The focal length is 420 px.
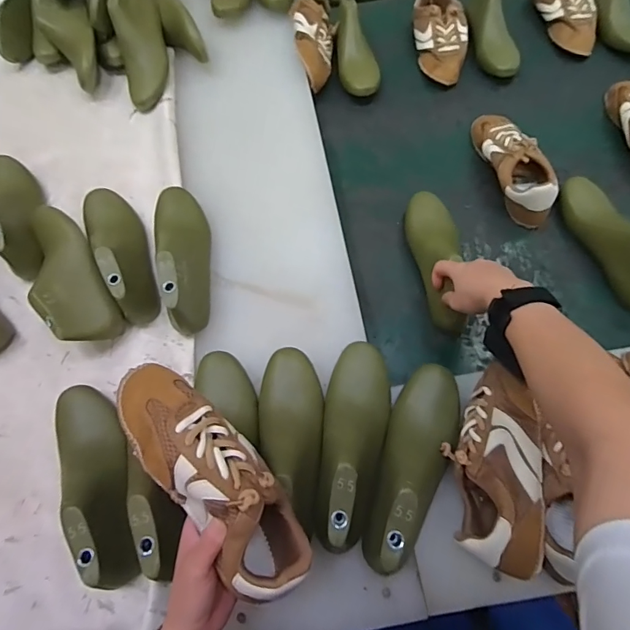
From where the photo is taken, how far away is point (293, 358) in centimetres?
52.2

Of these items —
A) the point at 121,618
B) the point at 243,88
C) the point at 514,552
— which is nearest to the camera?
the point at 514,552

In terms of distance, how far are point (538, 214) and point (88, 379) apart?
70.8cm

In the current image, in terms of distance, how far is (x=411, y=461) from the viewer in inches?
17.22

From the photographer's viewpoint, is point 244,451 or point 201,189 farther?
point 201,189

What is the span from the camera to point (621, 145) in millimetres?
711

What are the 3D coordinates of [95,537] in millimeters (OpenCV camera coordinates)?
(-216, 219, 418)

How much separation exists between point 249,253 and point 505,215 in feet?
1.361

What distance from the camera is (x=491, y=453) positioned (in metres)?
0.442

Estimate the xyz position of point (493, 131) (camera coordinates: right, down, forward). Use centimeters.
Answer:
(29.2, -30.1, 69.5)

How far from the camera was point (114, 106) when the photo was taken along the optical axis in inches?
29.96

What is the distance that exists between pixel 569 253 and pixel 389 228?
272 millimetres

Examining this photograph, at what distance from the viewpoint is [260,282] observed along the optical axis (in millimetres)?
609

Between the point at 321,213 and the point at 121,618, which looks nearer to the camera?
the point at 121,618

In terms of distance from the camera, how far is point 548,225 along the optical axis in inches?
25.99

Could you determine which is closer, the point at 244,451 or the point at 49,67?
the point at 244,451

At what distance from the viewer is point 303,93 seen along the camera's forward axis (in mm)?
746

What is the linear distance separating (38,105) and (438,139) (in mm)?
741

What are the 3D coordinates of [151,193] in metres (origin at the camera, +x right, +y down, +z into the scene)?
(-0.260, -0.193, 0.671)

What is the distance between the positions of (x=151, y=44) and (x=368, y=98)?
1.293 ft

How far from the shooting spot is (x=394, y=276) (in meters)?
0.649

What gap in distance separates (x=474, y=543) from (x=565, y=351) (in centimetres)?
20.8

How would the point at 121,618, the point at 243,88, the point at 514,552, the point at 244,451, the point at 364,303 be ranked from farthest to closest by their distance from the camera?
the point at 243,88
the point at 364,303
the point at 121,618
the point at 514,552
the point at 244,451
